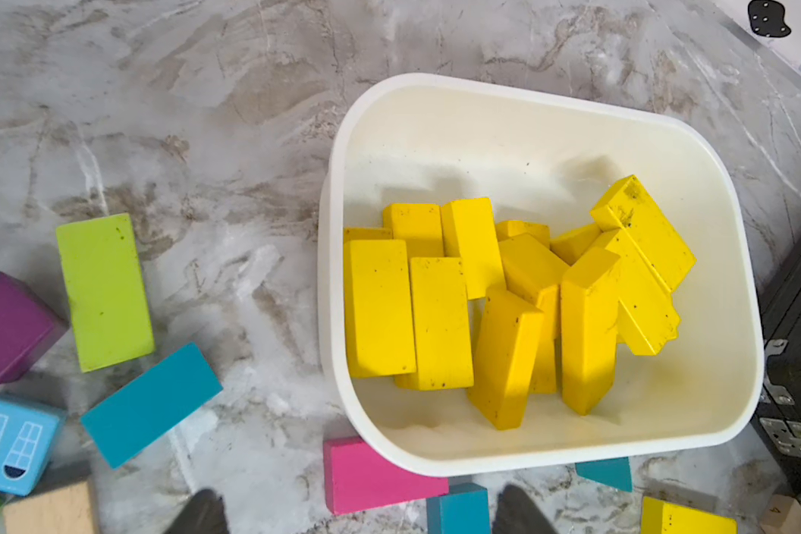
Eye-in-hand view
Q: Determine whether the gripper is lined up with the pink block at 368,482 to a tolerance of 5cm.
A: Nope
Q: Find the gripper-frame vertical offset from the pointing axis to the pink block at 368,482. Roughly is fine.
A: 12cm down
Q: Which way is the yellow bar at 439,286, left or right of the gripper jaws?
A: Right
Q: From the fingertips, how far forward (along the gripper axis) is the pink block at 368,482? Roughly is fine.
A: Around 10cm
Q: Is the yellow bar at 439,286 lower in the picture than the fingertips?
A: Nope
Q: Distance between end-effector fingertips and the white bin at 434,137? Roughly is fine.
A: Around 21cm
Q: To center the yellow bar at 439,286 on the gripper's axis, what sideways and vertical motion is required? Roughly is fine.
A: 4cm right, 5cm down
